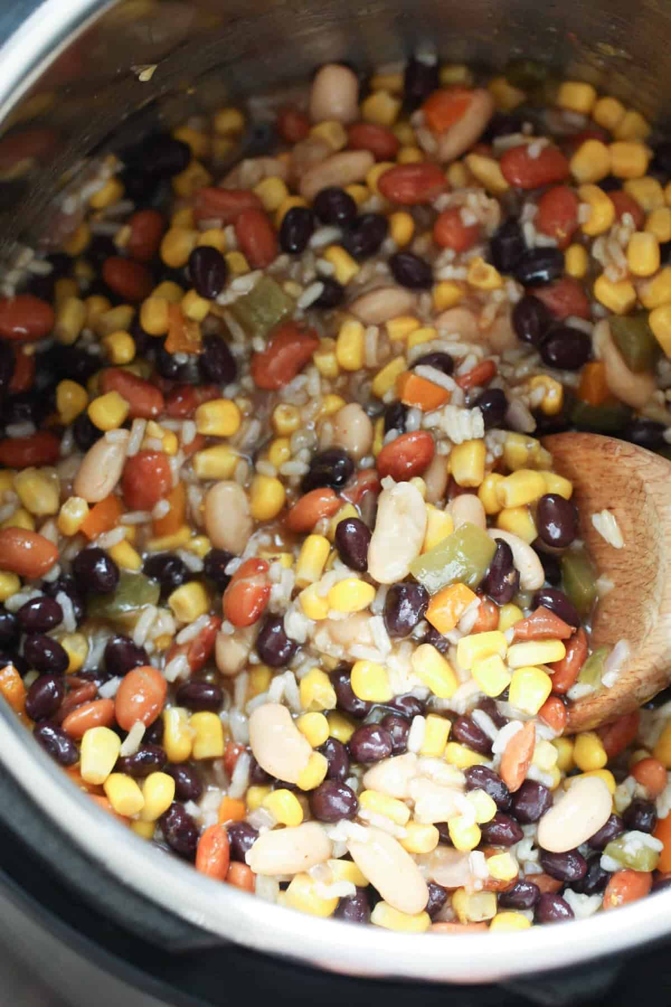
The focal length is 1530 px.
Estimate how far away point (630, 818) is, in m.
0.280
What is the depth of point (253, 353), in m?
0.302
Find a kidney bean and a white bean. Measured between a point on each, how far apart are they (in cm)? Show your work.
Kidney bean: at (140, 697), depth ≈ 27.8 cm
White bean: at (396, 533), depth ≈ 27.8 cm
Difference in the image plane ≈ 5.5 cm
Depth difference = 27.8 - 27.8 = 0.0 cm
Distance = √(difference in the image plane² + depth difference²) = √(5.5² + 0.0²) = 5.5 cm
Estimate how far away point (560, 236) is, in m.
0.302
